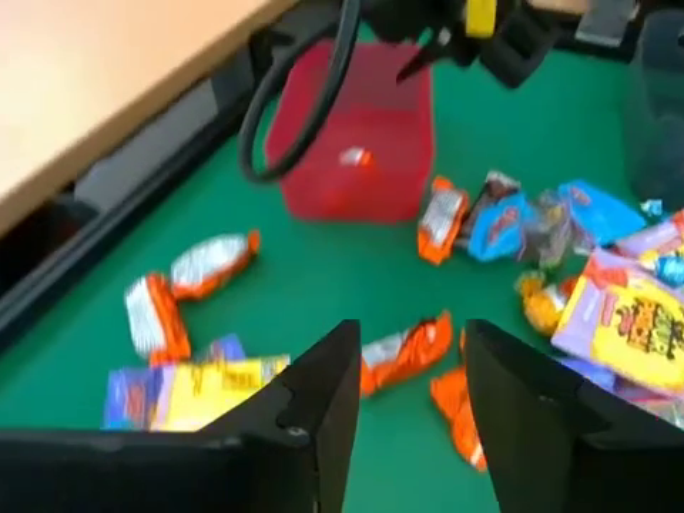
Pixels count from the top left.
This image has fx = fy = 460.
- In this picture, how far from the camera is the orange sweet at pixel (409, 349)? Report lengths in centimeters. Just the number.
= 28.8
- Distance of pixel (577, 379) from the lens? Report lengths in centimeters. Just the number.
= 7.1
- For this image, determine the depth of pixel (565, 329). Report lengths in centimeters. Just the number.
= 28.5
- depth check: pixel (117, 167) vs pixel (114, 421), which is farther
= pixel (117, 167)
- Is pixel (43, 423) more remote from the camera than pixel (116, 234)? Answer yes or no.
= No.
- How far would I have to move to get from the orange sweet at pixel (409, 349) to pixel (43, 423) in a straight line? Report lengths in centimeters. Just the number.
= 23.4
